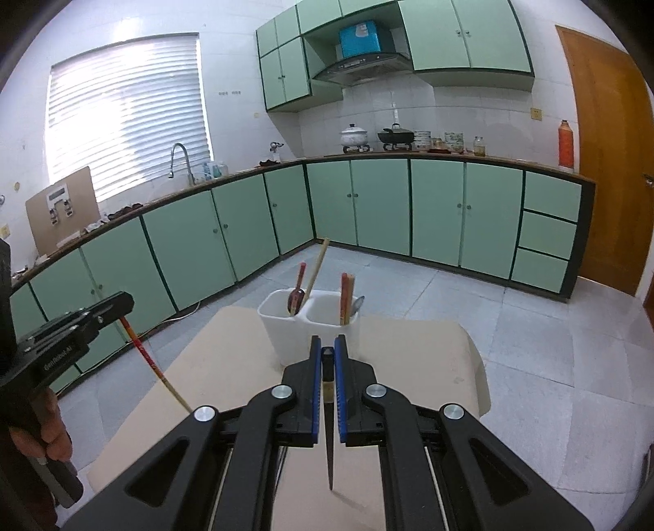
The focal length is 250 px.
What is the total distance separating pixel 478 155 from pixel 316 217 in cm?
145.8

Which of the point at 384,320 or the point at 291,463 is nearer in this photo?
the point at 291,463

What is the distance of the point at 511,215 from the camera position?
1127mm

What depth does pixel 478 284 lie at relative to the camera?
141.0 centimetres

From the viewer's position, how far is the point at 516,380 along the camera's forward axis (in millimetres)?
776

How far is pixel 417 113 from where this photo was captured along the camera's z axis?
5.433 ft

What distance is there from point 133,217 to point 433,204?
1836 mm

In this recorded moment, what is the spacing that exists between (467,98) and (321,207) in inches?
61.69

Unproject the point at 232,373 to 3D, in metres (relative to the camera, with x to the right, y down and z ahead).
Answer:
(-0.177, 0.177, 0.421)

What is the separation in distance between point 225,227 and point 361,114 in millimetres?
1610

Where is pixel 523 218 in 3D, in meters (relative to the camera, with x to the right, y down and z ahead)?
(1.117, -0.341, 1.079)

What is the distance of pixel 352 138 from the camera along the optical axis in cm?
180.7

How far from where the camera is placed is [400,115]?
1.751 meters

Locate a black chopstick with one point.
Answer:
(329, 440)

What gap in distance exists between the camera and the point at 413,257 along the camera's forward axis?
1.745m

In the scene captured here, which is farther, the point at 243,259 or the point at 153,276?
the point at 243,259

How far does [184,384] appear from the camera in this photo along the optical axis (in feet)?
1.294

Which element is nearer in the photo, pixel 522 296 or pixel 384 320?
pixel 384 320
